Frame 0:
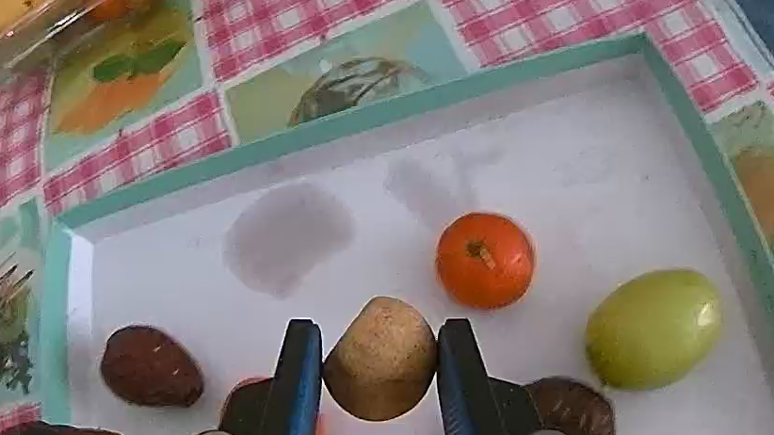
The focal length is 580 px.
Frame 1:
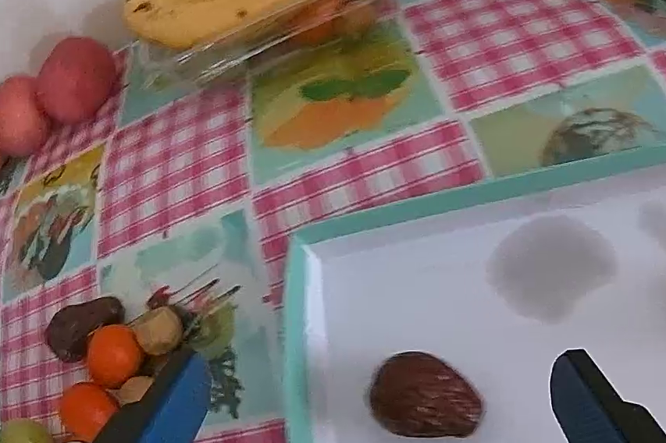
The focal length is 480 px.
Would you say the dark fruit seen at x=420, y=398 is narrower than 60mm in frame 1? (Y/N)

Y

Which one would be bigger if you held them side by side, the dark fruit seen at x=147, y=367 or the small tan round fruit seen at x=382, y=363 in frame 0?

the dark fruit

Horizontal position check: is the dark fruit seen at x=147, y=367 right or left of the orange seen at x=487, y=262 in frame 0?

left

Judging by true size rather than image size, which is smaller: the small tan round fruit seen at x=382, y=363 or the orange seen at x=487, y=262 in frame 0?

the small tan round fruit

